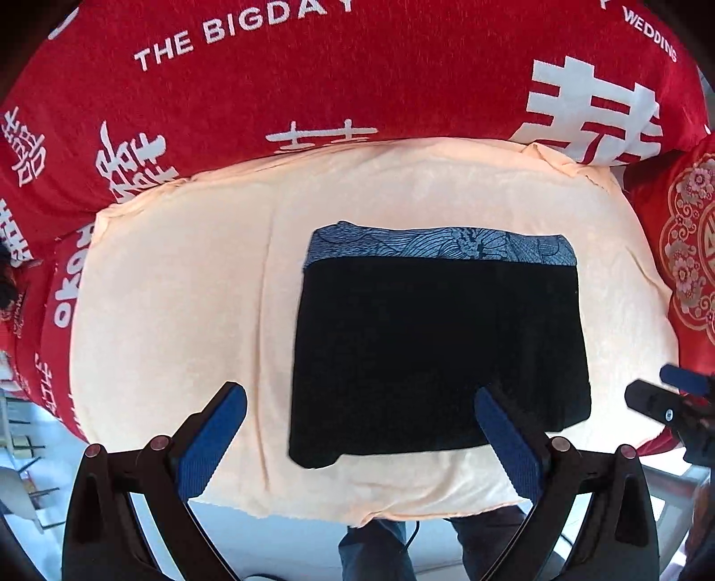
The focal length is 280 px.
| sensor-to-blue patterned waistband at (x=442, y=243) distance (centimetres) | 23.2 |
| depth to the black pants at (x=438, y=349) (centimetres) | 20.8 |
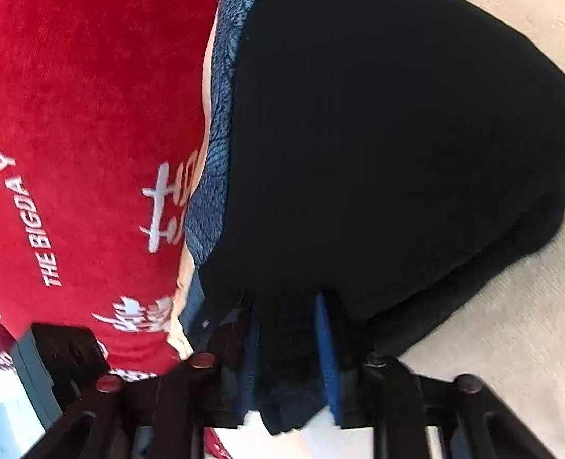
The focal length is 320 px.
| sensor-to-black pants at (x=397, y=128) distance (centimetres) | 10.0 |
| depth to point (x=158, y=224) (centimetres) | 34.7 |
